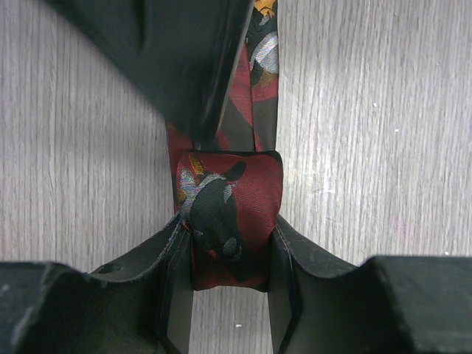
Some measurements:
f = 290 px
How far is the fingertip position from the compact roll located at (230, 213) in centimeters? 3.9
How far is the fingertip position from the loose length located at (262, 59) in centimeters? 8.1
